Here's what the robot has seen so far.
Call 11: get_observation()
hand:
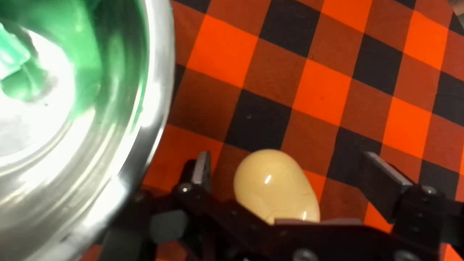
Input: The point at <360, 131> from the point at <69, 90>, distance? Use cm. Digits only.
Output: 20.5
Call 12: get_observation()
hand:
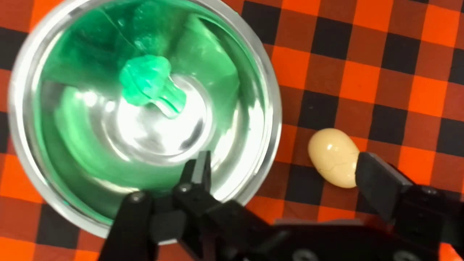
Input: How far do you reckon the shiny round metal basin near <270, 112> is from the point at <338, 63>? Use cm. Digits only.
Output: 13.4
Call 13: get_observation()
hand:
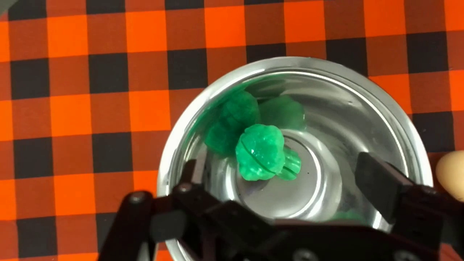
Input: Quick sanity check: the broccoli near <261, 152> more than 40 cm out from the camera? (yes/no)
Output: no
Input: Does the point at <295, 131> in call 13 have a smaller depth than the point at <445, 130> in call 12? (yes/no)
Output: yes
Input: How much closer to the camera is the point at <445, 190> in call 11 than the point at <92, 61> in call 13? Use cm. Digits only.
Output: 5.4
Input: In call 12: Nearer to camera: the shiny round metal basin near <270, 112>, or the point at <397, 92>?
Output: shiny round metal basin near <270, 112>
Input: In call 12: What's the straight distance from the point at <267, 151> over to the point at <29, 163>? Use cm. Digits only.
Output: 17.4
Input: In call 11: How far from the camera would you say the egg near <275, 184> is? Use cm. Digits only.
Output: 15.0
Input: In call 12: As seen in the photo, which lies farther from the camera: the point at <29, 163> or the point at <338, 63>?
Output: point at <338, 63>
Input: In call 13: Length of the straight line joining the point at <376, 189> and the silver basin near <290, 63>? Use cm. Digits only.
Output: 10.6
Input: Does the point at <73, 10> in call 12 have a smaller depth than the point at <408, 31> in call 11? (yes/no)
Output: yes
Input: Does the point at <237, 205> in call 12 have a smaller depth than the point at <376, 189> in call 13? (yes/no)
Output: yes
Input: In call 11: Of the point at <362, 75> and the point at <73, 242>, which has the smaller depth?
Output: point at <73, 242>
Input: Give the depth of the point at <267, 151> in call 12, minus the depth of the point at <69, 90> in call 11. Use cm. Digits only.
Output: 5.0
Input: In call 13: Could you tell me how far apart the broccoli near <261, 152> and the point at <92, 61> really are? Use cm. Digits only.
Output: 20.0
